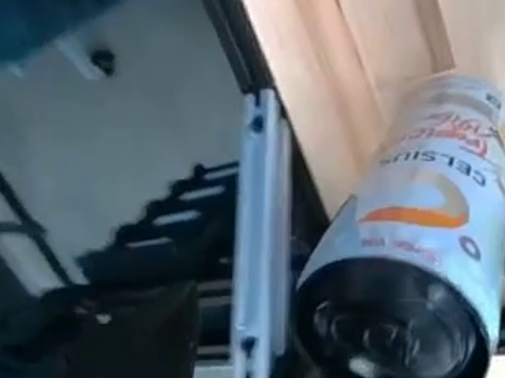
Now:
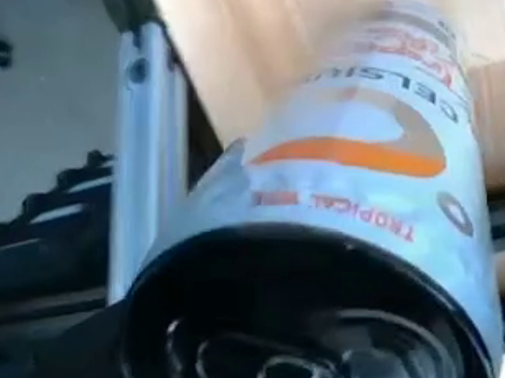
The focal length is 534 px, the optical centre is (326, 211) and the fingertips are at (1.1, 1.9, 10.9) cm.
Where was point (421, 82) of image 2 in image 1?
[462, 159]
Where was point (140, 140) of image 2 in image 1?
[258, 176]
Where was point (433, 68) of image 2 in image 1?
[473, 144]
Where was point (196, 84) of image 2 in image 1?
[298, 134]
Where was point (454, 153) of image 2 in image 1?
[477, 209]
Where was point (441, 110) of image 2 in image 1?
[473, 179]
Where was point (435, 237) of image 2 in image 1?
[456, 263]
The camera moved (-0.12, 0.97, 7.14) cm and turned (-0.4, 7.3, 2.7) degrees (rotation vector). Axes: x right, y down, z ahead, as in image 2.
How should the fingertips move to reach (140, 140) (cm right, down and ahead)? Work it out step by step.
Same point in image 1: (258, 176)
Lens distortion: small
Without the rotation = (258, 176) rotated by (0.4, -7.3, -2.7) degrees = (186, 176)
Disparity in x = 186 - 140 = 46 px
Pixels from centre = 186 - 326 = -140 px
Depth = (focal length * move right - pixels from centre * move ahead) / disparity = (534 * (-0.12) - (-140) * 7.14) / 46 = (-64.08 - (-999.6)) / 46 = 935.52 / 46 = 20.3 cm
Right of the camera = (x - centre x) * depth / focal length = (140 - 326) * 20.3 / 534 = -7.1 cm
Down from the camera = (y - centre y) * depth / focal length = (140 - 211) * 20.3 / 534 = -2.7 cm
Offset = (right, down, depth) - fingertips = (-7.1, -2.7, 20.3) - (1.1, 1.9, 10.9) = (-8.2, -4.6, 9.4) cm
If I closed now, would that point be between the fingertips? no
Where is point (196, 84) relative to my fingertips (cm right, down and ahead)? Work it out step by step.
Same point in image 1: (298, 134)
Lens distortion: small
Without the rotation = (298, 134) rotated by (0.4, -7.3, -2.7) degrees = (225, 132)
Disparity in y = 132 - 84 = 48 px
Pixels from centre = 132 - 211 = -79 px
Depth = (focal length * move down - pixels from centre * move ahead) / disparity = (534 * 0.97 - (-79) * 7.14) / 48 = (517.98 - (-564.06)) / 48 = 1082.04 / 48 = 22.5 cm
Right of the camera = (x - centre x) * depth / focal length = (196 - 326) * 22.5 / 534 = -5.5 cm
Down from the camera = (y - centre y) * depth / focal length = (84 - 211) * 22.5 / 534 = -5.4 cm
Offset = (right, down, depth) - fingertips = (-5.5, -5.4, 22.5) - (1.1, 1.9, 10.9) = (-6.6, -7.3, 11.6) cm
If I closed now, would that point be between the fingertips? no
